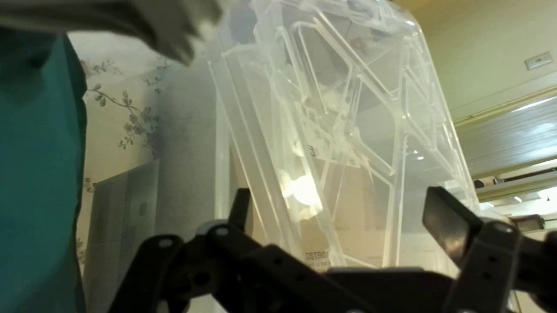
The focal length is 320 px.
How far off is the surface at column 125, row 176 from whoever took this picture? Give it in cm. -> 23.6
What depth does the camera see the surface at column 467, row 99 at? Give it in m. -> 2.077
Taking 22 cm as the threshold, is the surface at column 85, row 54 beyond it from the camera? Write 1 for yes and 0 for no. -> 1
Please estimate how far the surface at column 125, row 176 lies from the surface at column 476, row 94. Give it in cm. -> 231.1
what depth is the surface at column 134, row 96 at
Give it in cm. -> 41.0
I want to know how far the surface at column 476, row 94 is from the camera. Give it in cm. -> 204.8
